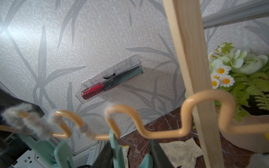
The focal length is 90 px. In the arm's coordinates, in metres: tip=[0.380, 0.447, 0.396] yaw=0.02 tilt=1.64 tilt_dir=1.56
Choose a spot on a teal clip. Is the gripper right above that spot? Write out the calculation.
Teal clip: pixel (114, 144)
Spot straight below the gripper: (132, 138)
Offset right in the image: about -0.010 m
Offset up in the image: about -0.012 m
Image right, in the arm's axes = (cos(yaw), sin(yaw)) = (cos(0.02), sin(0.02)) = (1.000, 0.020)
Image up, in the arm's axes = (-sin(yaw), cos(yaw)) = (-0.020, 1.000)
Move = offset right * image right + offset up * image up = -0.010 * (1.000, 0.020) + (-0.012) * (-0.020, 1.000) = (-0.010, -0.012) m
Target = tip + move = (0.380, 0.447) + (-0.010, -0.012) = (0.370, 0.435) m
Distance to move = sqrt((-0.010)^2 + (-0.012)^2) = 0.016 m
Lined up (within 0.02 m)? 0.016 < 0.02, so yes
